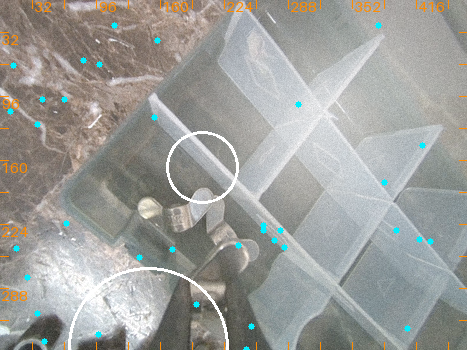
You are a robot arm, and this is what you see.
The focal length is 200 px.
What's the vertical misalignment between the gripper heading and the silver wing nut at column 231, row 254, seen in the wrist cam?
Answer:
You need 18 mm up.
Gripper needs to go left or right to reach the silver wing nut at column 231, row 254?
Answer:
Easy: right.
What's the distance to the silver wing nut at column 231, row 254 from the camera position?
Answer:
Looks like 89 mm.
